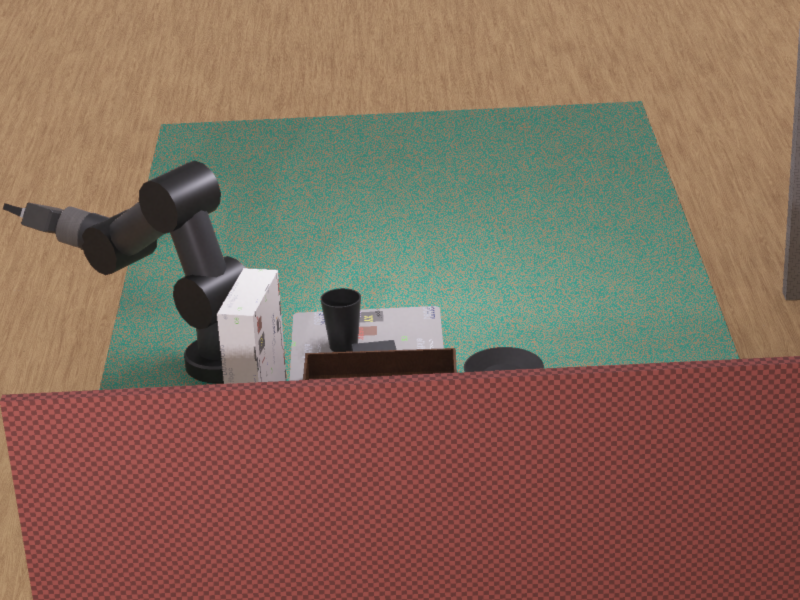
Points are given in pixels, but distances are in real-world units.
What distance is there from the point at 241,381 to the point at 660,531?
0.81 meters

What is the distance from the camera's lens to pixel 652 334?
3.39 meters

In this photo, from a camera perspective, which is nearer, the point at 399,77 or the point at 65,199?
the point at 65,199

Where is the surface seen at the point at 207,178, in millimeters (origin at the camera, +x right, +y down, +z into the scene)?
(-338, -213, 3224)

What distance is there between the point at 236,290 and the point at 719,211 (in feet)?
8.06

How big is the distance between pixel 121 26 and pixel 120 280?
6.923 ft

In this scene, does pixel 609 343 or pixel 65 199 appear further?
pixel 65 199

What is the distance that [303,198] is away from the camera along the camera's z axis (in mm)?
3984

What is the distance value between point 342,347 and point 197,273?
31.4 centimetres

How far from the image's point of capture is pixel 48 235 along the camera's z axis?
529.7 cm

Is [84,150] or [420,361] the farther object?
[84,150]

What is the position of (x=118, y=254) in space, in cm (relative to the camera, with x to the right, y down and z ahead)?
(-53.2, -8.6, 346.8)

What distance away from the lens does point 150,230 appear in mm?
3322

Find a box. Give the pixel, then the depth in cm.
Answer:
[252, 329], 304.8 cm

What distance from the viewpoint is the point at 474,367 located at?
3286mm

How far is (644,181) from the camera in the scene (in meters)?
3.99

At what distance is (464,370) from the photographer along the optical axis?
3259mm

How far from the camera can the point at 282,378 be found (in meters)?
3.25
